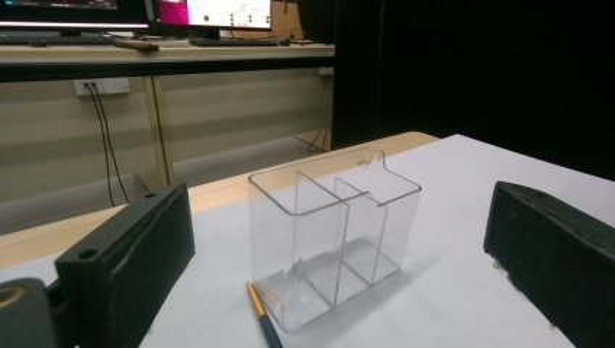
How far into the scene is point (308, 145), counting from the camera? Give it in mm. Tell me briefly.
In this image, the depth of point (308, 145) is roughly 2332 mm.

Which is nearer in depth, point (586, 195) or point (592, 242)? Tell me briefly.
Comparing how far point (586, 195) and point (592, 242) are from the camera, the nearer is point (592, 242).

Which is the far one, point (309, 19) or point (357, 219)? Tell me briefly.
For point (309, 19) versus point (357, 219), the deeper object is point (309, 19).

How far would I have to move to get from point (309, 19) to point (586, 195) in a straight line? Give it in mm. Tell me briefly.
The estimated distance from point (586, 195) to point (309, 19) is 2062 mm.

